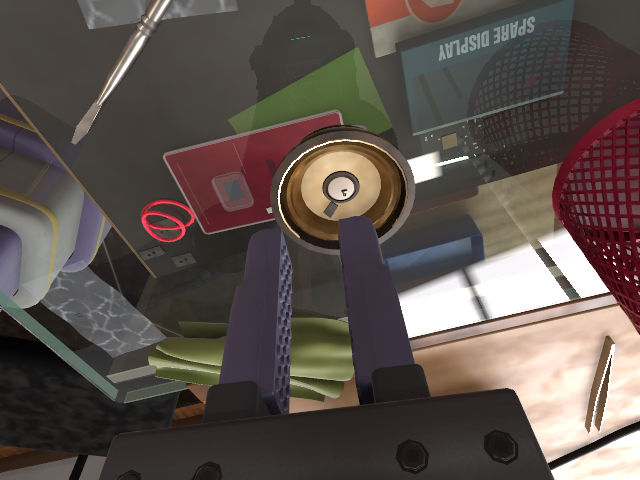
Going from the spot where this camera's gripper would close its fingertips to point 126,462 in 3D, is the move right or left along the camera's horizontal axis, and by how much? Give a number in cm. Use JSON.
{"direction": "left", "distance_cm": 3.0}

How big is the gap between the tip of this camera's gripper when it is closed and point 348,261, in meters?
0.024

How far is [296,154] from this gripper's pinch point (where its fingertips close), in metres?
0.040

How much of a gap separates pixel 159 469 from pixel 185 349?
0.167 m

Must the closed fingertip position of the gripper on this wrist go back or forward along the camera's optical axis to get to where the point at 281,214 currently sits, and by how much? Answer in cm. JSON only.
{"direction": "forward", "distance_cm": 3.7}

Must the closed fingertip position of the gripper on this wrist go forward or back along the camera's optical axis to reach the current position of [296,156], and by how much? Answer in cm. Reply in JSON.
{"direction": "forward", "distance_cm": 2.2}

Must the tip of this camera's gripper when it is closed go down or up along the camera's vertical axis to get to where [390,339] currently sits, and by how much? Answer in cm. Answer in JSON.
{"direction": "down", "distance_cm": 2.1}

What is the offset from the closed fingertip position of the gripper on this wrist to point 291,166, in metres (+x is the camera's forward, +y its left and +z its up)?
(0.028, 0.009, 0.030)

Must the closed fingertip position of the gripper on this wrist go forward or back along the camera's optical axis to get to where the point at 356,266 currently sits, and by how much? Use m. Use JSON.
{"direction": "back", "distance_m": 0.023}

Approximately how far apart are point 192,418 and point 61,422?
3.394ft

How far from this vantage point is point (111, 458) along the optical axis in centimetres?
6.7

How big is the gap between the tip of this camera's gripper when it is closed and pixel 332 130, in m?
0.045

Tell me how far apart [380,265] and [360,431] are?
1.92 inches

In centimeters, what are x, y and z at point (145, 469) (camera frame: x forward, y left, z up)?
(6.5, 2.8, -3.7)

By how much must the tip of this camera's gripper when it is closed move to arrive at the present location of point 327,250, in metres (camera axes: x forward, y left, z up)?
(0.051, -0.005, -0.004)

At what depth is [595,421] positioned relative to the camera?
1.079 ft

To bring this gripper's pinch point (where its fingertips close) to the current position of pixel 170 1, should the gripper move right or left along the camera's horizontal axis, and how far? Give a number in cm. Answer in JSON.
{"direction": "left", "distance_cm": 4.7}

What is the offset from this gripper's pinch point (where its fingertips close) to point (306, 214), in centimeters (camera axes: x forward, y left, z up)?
(4.6, 0.4, 1.2)

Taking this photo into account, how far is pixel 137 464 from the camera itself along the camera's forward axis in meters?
0.066

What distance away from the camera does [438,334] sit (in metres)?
0.252
